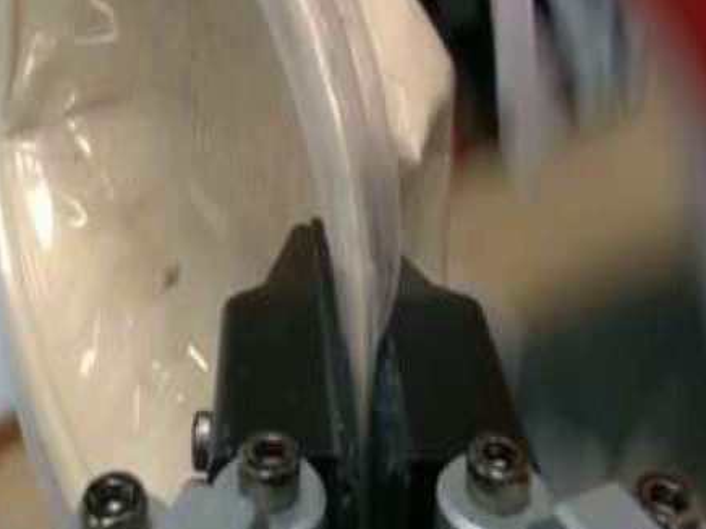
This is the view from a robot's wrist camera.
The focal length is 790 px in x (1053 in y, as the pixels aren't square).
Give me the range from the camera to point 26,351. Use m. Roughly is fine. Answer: Its depth is about 0.22 m.
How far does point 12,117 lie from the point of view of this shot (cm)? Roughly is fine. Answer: The camera is 22 cm from point 12,117.
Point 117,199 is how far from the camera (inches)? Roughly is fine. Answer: Approximately 9 in.
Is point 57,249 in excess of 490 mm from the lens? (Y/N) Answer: N.
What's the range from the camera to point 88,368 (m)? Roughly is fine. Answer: 0.22 m.
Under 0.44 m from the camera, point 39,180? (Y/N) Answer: Y.
